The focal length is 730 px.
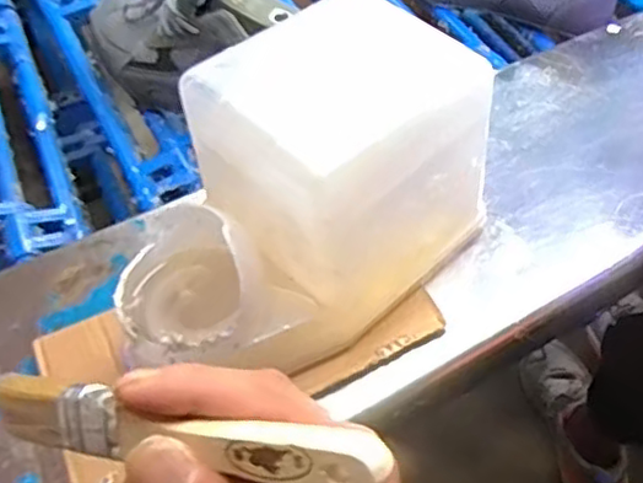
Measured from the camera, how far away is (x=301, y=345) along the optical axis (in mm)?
475

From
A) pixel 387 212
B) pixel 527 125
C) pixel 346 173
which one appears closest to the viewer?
pixel 346 173

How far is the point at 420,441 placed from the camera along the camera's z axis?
123.1 cm

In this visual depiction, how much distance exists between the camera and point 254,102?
41.6 centimetres

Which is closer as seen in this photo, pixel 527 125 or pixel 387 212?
pixel 387 212

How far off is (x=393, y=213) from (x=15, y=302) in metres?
0.279

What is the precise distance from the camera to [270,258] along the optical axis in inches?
18.82

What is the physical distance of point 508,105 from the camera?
2.071 ft

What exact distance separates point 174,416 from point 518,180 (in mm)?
389

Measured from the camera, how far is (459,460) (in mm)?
1194

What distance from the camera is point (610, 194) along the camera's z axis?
0.564 meters

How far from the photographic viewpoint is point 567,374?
1.136m

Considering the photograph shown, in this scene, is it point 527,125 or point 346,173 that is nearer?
point 346,173

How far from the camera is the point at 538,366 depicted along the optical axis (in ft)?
3.856

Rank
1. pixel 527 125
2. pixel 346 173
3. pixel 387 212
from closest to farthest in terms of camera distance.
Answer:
pixel 346 173
pixel 387 212
pixel 527 125

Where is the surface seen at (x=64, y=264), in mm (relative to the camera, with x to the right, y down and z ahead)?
(-178, 15, 571)

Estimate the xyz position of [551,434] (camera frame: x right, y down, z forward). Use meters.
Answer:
(0.367, 0.304, 1.141)

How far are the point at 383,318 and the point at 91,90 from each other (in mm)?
377

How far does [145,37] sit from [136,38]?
0.039ft

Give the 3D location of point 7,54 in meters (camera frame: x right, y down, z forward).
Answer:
(-0.311, -0.193, 0.804)

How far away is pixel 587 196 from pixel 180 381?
0.403m

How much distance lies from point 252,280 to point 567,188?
0.279m
